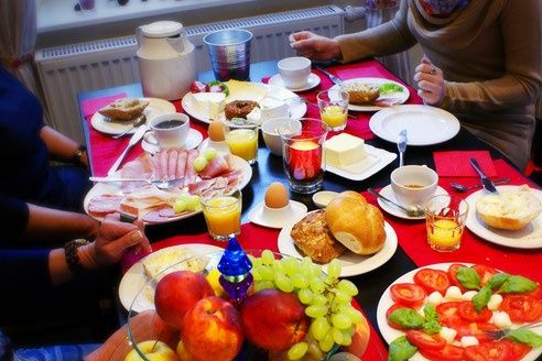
From the lens, the green grape bunch at (313, 296) is about 1.01 m away.
The distance from the camera to the bread plate at (348, 256) comes out to 1.38 m.
In camera coordinates, the caprese salad plate at (463, 320) has a depth of 1.24 m.
From where the picture was taken, the fork at (531, 325) is about 1.22 m away.
Pixel (535, 6) lies at roughly 1.81 m from the camera.
Of pixel (301, 288) and pixel (362, 166), the camera is closer to pixel (301, 288).
